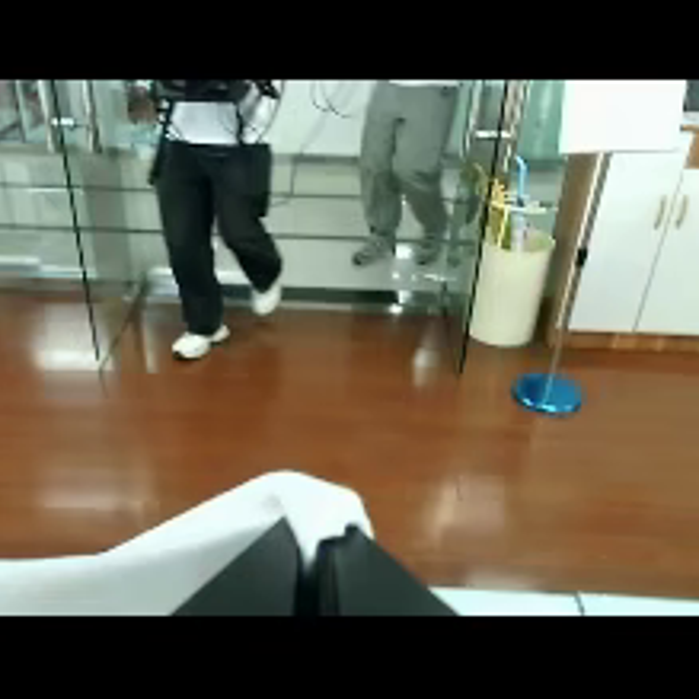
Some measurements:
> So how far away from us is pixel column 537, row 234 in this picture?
I'd estimate 3.41 m.
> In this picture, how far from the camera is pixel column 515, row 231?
Estimated at 3.39 m.
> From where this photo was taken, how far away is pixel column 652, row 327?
Around 3.53 m.
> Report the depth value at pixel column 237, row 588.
The depth is 0.14 m.
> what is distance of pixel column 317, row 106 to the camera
About 3.22 m from the camera.
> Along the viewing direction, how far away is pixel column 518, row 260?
Pixel column 518, row 260 sits about 3.34 m away.
